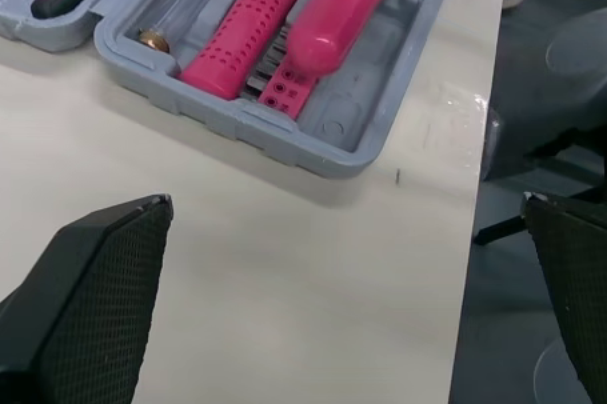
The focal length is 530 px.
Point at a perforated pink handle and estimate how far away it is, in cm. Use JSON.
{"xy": [219, 70], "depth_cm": 20.2}
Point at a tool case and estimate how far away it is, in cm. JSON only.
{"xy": [338, 103], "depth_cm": 21.9}
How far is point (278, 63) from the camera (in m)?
0.217
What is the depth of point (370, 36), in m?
0.241
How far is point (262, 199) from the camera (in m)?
0.196
